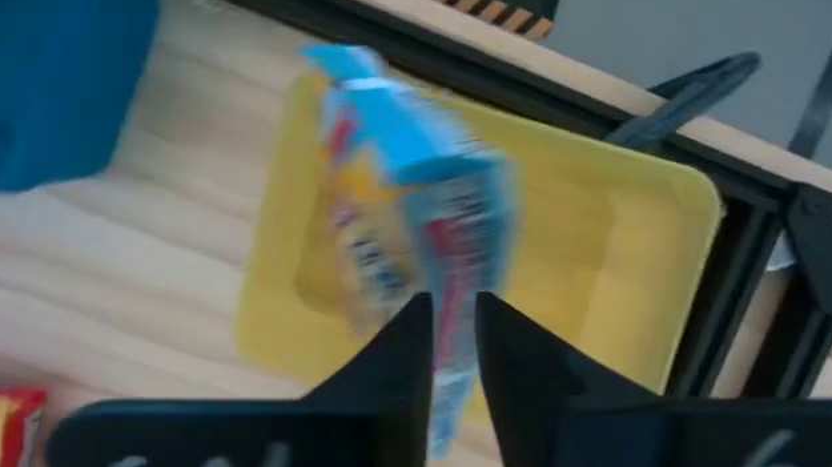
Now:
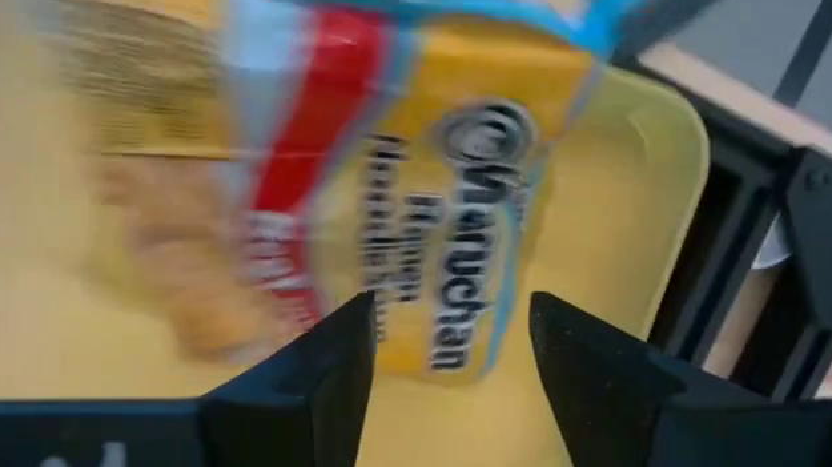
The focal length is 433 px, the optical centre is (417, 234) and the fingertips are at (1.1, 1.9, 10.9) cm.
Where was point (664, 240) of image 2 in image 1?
[699, 251]
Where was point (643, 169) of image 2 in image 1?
[679, 210]
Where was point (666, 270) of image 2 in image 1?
[696, 274]
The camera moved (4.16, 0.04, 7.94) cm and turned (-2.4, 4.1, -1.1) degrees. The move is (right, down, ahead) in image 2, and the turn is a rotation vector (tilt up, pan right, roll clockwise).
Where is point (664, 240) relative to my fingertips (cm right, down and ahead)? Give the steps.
Same point in image 1: (699, 251)
Lens distortion: small
Without the rotation = (699, 251) rotated by (2.4, -4.1, 1.1) degrees = (656, 237)
Parallax in x = 656 - 664 = -8 px, too small to triangulate
Estimated depth ≈ 15.6 cm
Right of the camera = (x - centre x) × depth / focal length = (664 - 417) × 15.6 / 433 = 8.9 cm
Down from the camera = (y - centre y) × depth / focal length = (240 - 234) × 15.6 / 433 = 0.2 cm
From the fingertips = (right, down, depth) - fingertips = (8.9, 0.2, 15.6) - (1.1, 1.9, 10.9) = (7.8, -1.7, 4.7) cm
If I closed now, would that point be between the fingertips? no
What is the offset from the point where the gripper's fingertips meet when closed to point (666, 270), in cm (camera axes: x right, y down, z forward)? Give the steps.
Same point in image 1: (696, 274)
Lens distortion: small, but the shift is too small to rely on once the turn is undone
Estimated depth ≈ 15.8 cm
Right of the camera = (x - centre x) × depth / focal length = (666 - 417) × 15.8 / 433 = 9.1 cm
Down from the camera = (y - centre y) × depth / focal length = (270 - 234) × 15.8 / 433 = 1.3 cm
From the fingertips = (right, down, depth) - fingertips = (9.1, 1.3, 15.8) - (1.1, 1.9, 10.9) = (8.0, -0.6, 4.9) cm
If I closed now, would that point be between the fingertips? no
